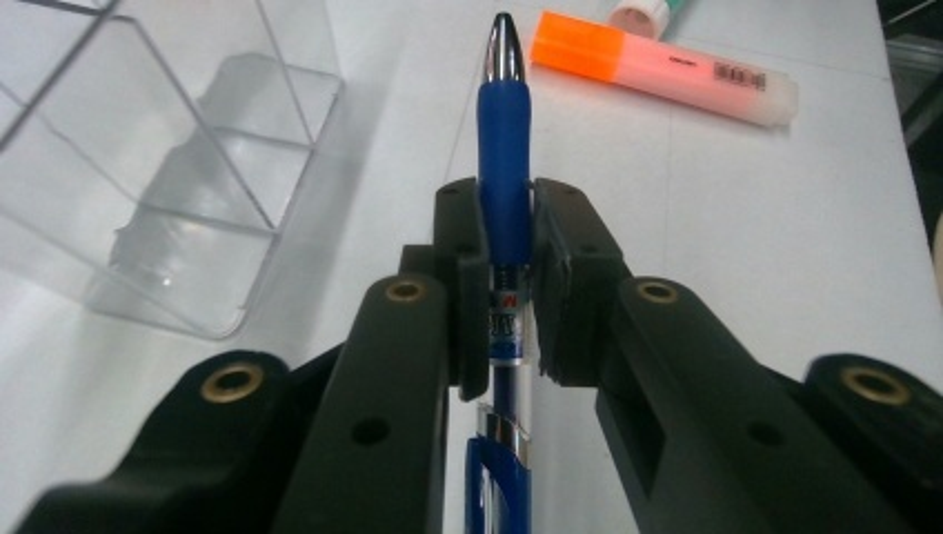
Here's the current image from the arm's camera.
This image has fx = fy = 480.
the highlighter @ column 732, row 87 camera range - 0.208 m
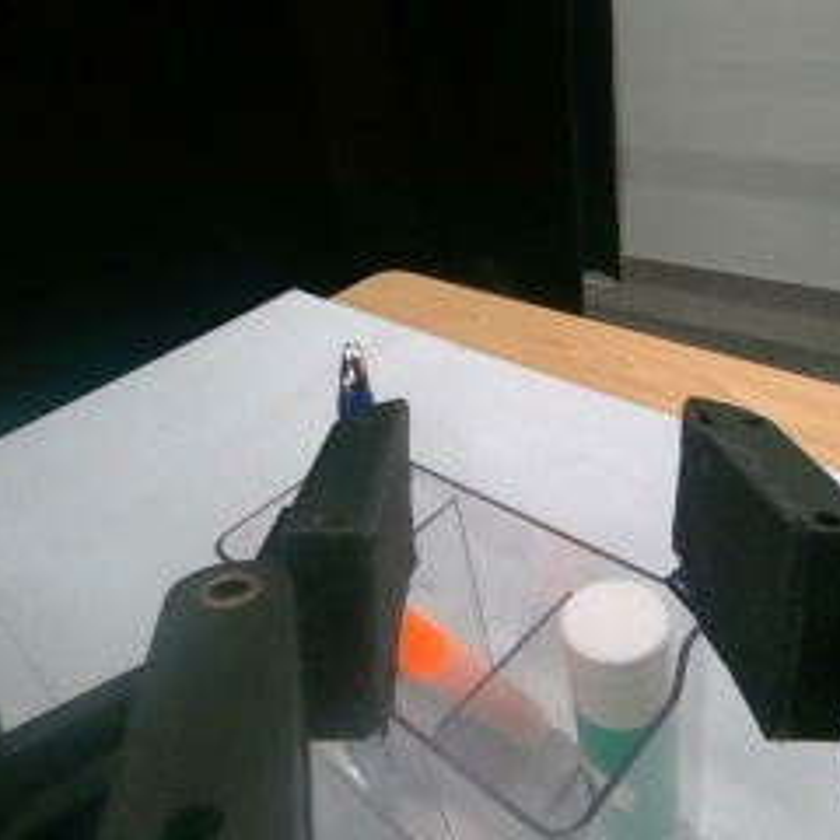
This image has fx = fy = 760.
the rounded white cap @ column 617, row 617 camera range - 0.178 m
